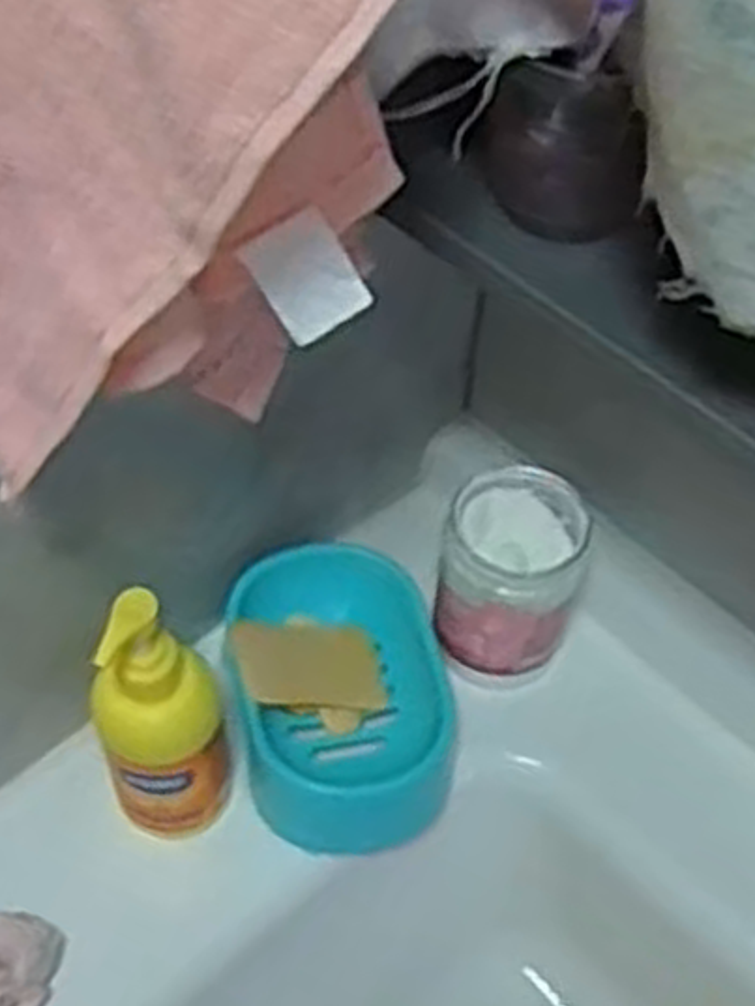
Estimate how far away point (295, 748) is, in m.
0.691
